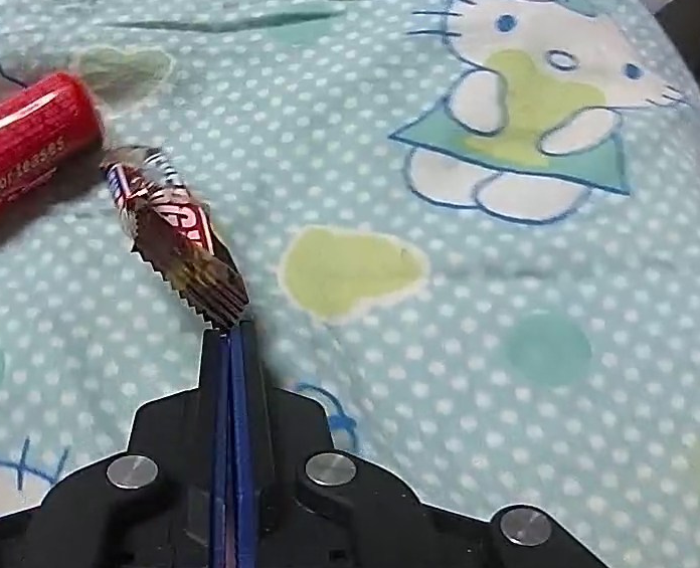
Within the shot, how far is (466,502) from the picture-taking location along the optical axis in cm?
11.9

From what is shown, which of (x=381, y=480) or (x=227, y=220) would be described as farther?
(x=227, y=220)

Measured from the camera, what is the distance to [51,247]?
156mm

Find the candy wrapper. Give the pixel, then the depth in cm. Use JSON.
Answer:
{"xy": [174, 227], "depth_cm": 13.1}

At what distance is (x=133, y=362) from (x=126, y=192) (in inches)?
1.58

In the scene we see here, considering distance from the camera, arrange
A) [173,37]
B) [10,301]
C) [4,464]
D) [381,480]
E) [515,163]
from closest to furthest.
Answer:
[381,480], [4,464], [10,301], [515,163], [173,37]

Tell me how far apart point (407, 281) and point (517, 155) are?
5.2 cm

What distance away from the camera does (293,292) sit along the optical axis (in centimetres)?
14.9

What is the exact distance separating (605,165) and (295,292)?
9.5cm

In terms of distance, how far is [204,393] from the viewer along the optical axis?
0.342ft

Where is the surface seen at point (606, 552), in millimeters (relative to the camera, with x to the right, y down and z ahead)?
(56, 57, 114)

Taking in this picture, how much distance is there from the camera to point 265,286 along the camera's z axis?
0.487 feet

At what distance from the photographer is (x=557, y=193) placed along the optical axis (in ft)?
0.535

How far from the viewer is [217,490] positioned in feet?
0.277

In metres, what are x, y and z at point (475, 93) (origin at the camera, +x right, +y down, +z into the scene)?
(0.039, -0.056, 0.179)

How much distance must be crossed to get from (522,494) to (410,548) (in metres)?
0.059

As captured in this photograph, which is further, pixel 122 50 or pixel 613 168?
pixel 122 50

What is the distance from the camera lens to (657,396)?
0.437ft
